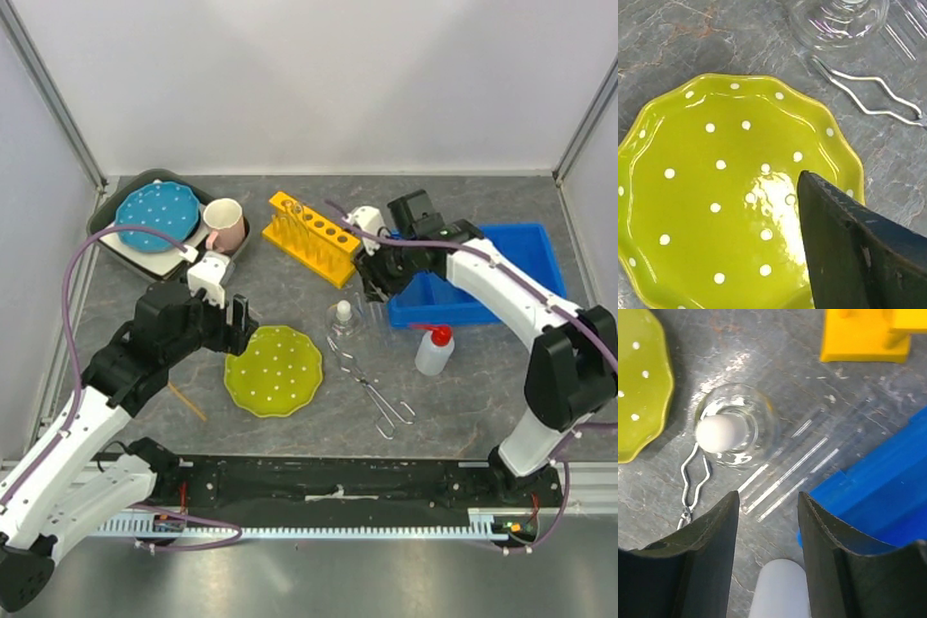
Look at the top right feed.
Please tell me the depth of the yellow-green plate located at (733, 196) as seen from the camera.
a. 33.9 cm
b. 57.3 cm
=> a
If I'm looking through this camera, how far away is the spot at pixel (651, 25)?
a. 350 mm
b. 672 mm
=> a
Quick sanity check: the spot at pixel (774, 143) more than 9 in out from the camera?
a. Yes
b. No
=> a
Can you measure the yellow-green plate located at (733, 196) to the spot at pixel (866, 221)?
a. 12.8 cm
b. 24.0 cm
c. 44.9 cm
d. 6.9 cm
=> b
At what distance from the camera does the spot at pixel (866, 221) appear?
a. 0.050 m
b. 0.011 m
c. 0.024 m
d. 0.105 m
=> d
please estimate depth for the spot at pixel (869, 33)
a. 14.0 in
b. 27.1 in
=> a
